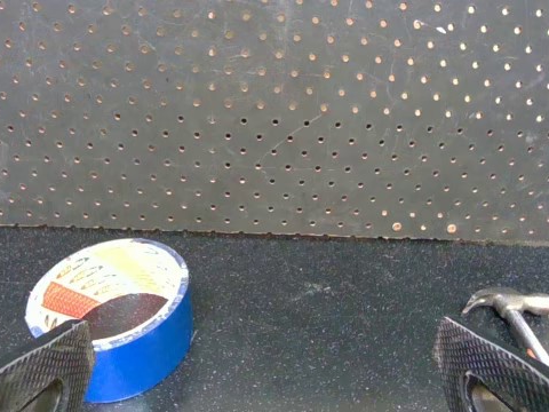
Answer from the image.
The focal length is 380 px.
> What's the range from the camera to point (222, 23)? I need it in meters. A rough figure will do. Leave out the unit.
0.28
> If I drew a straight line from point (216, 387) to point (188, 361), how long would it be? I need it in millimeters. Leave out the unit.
26
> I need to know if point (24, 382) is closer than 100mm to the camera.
yes
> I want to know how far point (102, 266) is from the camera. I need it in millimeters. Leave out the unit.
247
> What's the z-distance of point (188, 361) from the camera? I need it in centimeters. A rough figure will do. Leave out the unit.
24
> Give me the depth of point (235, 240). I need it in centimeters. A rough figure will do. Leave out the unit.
34
